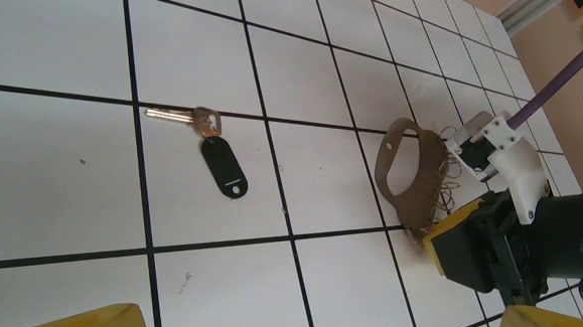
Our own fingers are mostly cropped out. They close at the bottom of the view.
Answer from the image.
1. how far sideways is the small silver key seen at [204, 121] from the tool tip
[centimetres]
8.3 left
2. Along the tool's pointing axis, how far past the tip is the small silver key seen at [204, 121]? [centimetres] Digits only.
20.6
